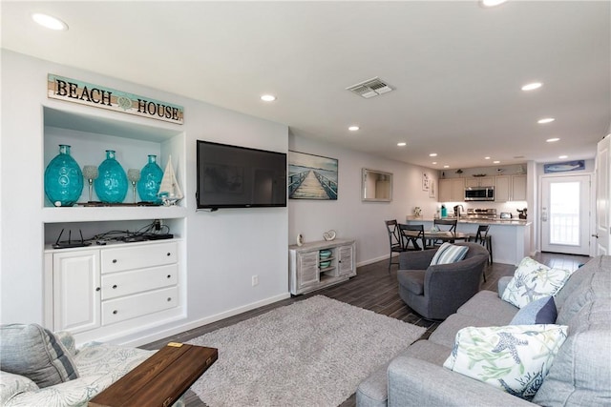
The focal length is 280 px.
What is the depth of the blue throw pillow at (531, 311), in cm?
146.4
